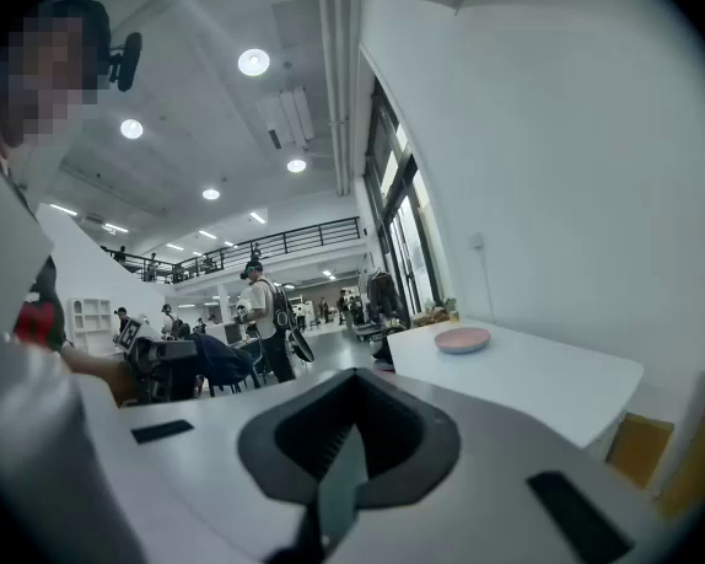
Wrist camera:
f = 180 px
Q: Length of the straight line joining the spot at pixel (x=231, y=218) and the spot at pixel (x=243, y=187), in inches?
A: About 47.0 inches apart.
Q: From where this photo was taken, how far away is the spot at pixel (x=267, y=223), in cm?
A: 589.3 centimetres from the camera.
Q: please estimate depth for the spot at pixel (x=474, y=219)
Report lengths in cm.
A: Roughly 94.7 centimetres.
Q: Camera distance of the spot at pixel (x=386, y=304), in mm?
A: Close to 4008 millimetres.
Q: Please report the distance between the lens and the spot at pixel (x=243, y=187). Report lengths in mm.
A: Roughly 5056 millimetres.
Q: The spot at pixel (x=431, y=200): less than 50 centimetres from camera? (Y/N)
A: N
